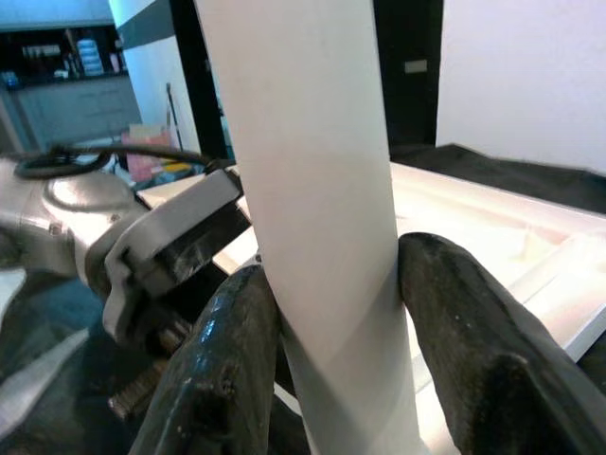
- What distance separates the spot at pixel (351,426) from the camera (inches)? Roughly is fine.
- 4 in
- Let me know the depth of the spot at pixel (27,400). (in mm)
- 261 mm
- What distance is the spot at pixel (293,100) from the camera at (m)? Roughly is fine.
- 0.07 m
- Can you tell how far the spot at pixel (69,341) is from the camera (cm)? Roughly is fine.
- 30 cm
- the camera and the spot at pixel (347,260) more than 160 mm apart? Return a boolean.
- False
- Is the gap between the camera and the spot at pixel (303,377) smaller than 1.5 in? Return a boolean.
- False
